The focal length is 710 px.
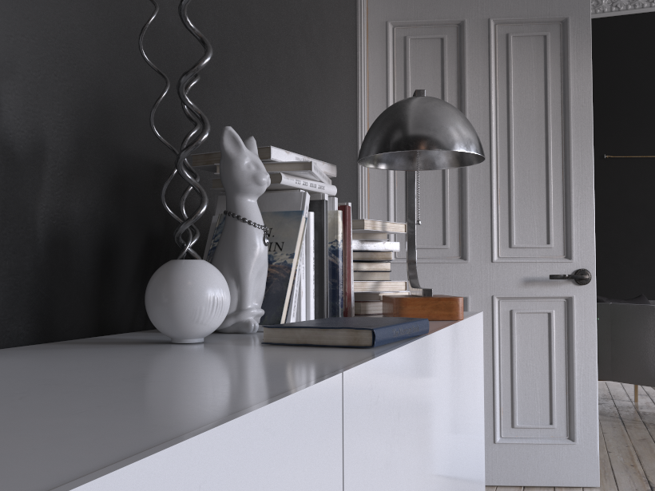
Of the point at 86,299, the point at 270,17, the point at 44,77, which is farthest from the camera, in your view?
the point at 270,17

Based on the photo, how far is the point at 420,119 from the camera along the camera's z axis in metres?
1.71

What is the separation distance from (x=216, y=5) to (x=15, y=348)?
1.21 meters

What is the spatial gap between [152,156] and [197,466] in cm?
125

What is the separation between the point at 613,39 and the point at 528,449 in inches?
197

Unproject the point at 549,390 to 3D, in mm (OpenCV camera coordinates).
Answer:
(1055, 690, 3361)

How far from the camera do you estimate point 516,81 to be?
344 cm

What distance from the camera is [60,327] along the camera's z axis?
1.31 meters

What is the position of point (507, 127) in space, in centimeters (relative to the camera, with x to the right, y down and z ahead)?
(87, -57, 343)

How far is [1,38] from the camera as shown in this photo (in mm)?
1187

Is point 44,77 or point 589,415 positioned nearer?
point 44,77

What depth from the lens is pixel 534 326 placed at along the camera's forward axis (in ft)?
11.1

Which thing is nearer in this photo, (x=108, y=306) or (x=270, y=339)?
(x=270, y=339)

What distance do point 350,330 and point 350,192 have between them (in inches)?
84.4

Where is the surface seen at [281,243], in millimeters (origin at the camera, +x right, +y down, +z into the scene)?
(-95, -3, 1458)

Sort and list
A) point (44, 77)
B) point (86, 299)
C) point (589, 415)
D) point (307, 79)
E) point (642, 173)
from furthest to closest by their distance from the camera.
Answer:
point (642, 173), point (589, 415), point (307, 79), point (86, 299), point (44, 77)

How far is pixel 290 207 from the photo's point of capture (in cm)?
157

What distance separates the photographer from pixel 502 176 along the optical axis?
3.42 metres

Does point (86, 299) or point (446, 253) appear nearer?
point (86, 299)

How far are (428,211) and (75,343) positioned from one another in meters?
2.48

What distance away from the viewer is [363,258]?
2056 millimetres

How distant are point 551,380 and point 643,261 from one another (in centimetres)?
393

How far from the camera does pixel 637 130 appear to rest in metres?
6.81
